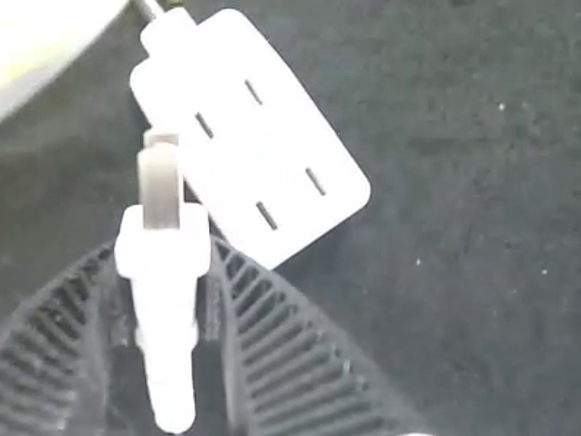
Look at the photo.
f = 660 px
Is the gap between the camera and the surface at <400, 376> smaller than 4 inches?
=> no
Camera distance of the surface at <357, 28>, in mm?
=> The surface at <357, 28> sits about 154 millimeters away.
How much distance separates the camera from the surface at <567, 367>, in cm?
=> Looks like 16.6 centimeters.
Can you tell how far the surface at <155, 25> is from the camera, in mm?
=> Estimated at 131 millimeters.
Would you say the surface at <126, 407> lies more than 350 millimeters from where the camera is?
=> no
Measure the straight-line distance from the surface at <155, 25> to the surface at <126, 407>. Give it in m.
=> Somewhere around 0.085 meters.
